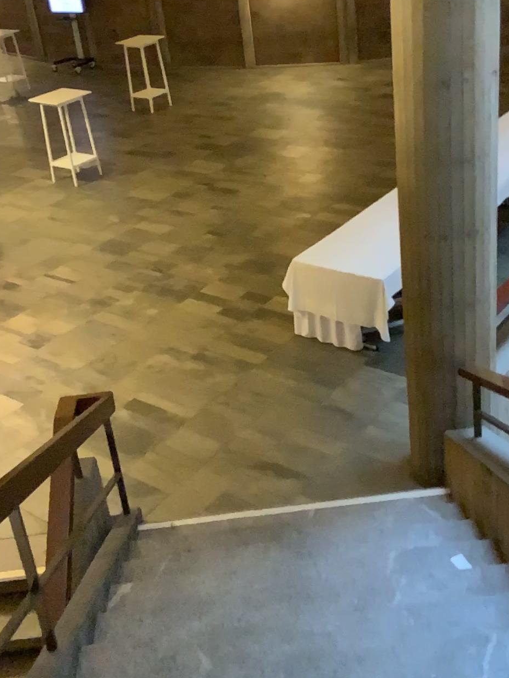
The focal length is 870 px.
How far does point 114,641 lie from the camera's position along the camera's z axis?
3.74m

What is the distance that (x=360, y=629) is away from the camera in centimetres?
355

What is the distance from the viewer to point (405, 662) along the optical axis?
324 centimetres

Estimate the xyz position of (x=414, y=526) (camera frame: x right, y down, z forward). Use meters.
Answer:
(0.86, 1.01, 4.79)

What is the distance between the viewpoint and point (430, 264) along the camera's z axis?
473cm

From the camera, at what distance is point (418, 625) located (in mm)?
3543

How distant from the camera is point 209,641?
3.63 meters

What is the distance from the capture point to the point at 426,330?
16.2 feet

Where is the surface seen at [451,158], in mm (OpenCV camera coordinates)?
(1020, -939, 4438)

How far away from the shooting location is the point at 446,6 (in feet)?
13.3

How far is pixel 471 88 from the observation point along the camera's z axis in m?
4.28
